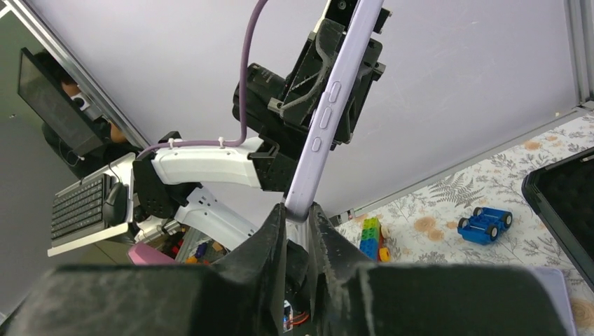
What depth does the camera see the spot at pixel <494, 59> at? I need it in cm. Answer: 70
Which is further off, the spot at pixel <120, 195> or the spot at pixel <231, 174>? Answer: spot at pixel <120, 195>
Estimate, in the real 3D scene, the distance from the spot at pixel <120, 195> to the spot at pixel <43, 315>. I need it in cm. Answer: 79
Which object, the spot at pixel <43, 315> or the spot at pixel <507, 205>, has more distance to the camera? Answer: spot at pixel <507, 205>
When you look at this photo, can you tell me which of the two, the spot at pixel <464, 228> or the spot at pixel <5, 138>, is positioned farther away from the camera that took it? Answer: spot at pixel <5, 138>
